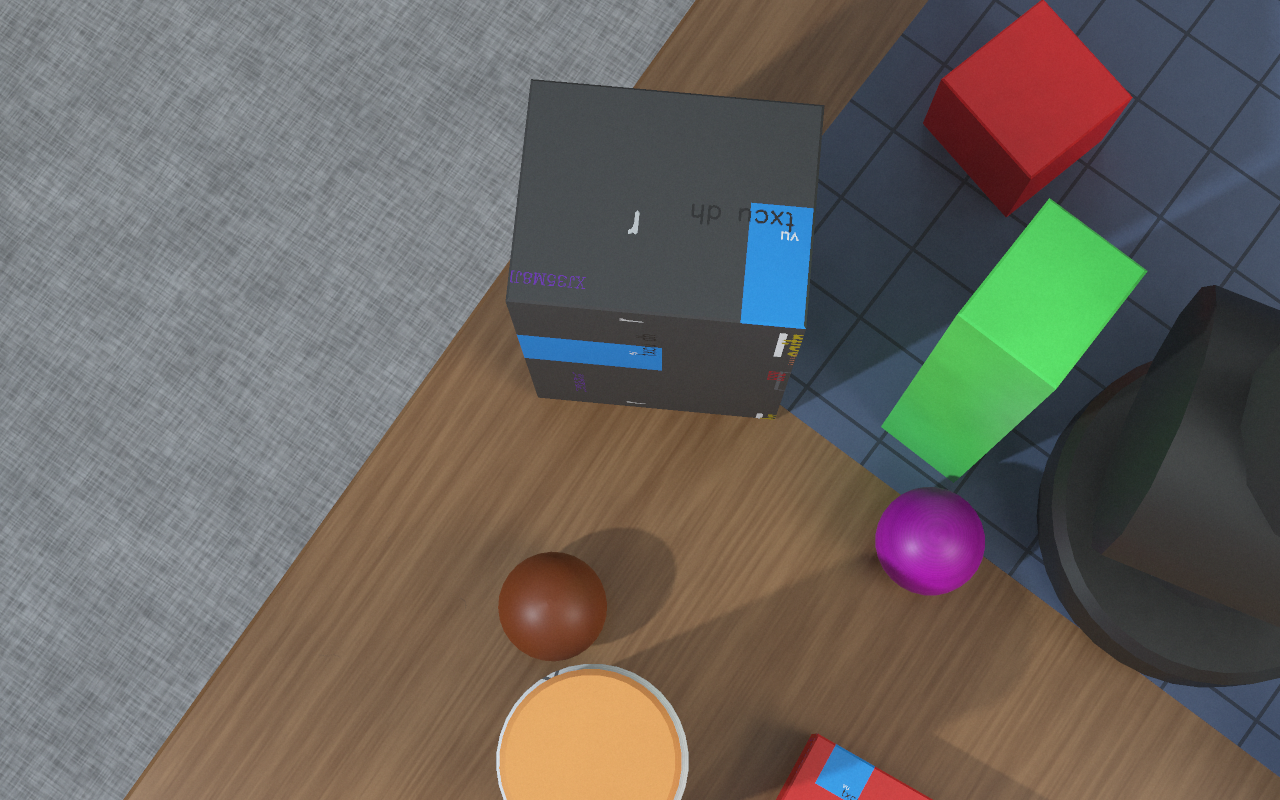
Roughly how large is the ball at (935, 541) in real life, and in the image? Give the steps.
Actual size ≈ 3.9 cm
Endpoints: (875, 541), (984, 541)
Apparent size = 984 - 875 = 109 px
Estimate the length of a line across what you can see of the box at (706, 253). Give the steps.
Actual size ≈ 9.1 cm
Endpoints: (513, 236), (811, 263)
Apparent size = sqrt((811 - 513)^2 + (263 - 236)^2) = 299 px
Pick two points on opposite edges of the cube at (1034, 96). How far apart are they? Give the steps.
Actual size ≈ 6.6 cm
Endpoints: (959, 164), (1088, 50)
Apparent size = sqrt((1088 - 959)^2 + (164 - 50)^2) = 172 px
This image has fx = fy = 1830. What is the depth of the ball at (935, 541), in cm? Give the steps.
Depth = focal length * actual size / apparent size = 1830 * 3.9 / 109 = 65.5 cm
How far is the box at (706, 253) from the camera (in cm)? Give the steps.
Depth = focal length * actual size / apparent size = 1830 * 9.1 / 299 = 55.7 cm
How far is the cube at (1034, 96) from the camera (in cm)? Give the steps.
Depth = focal length * actual size / apparent size = 1830 * 6.6 / 172 = 70.2 cm
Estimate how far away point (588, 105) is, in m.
0.566
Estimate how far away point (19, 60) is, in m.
1.596
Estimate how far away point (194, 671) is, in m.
1.495
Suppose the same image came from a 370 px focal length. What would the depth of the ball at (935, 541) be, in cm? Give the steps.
Depth = focal length * actual size / apparent size = 370 * 3.9 / 109 = 13.2 cm
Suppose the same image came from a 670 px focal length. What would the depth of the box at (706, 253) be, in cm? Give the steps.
Depth = focal length * actual size / apparent size = 670 * 9.1 / 299 = 20.4 cm
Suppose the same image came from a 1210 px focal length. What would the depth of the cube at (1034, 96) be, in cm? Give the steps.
Depth = focal length * actual size / apparent size = 1210 * 6.6 / 172 = 46.4 cm
